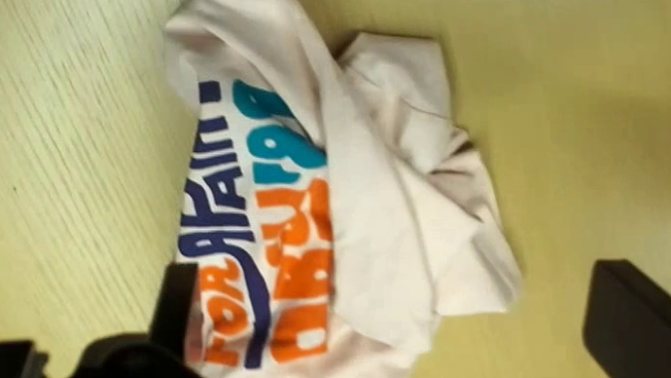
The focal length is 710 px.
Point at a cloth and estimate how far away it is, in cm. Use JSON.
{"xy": [341, 236], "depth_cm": 40.3}
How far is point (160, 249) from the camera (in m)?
0.466
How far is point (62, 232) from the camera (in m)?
0.463
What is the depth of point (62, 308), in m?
0.491
